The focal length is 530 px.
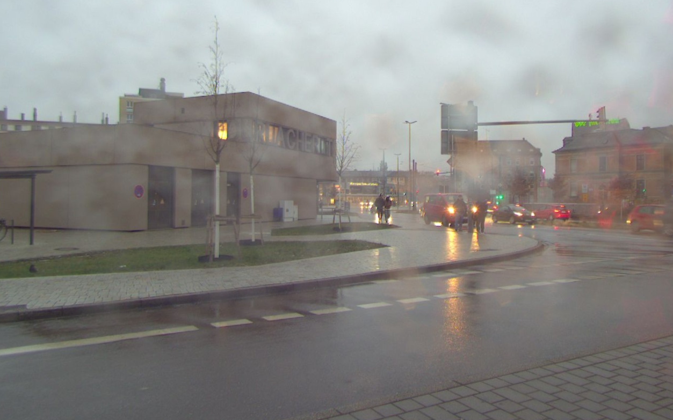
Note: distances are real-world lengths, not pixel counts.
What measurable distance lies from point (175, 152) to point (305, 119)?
14249 millimetres

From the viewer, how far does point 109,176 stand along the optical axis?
23045mm

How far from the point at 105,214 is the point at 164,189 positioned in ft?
10.00

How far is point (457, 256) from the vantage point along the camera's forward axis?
1240 cm

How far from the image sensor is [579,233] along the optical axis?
59.3 m

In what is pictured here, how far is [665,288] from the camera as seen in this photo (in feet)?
26.5

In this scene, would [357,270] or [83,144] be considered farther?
[83,144]

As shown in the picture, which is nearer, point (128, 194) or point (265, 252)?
point (265, 252)

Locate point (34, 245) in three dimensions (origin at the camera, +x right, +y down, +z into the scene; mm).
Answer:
(-9641, 1079, 16776)

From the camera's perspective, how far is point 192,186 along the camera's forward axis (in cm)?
2722

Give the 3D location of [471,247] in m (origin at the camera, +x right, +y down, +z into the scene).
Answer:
(3.73, 0.98, 14.78)

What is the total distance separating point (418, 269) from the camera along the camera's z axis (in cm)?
1109

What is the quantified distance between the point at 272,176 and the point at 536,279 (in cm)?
2580

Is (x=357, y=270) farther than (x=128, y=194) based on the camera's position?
No

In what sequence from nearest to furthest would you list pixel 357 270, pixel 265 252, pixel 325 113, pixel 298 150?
pixel 357 270, pixel 265 252, pixel 298 150, pixel 325 113

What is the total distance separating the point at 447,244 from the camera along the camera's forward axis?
51.9 feet

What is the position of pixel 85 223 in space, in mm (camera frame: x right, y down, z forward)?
(-11377, 606, 23777)

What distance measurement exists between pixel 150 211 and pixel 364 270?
17.0 m

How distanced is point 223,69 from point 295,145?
76.0 ft

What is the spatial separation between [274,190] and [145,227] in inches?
470

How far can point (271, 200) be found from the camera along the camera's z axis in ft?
111

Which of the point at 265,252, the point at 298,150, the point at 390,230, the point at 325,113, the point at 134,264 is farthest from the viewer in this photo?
the point at 325,113

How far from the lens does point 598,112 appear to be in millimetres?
28427
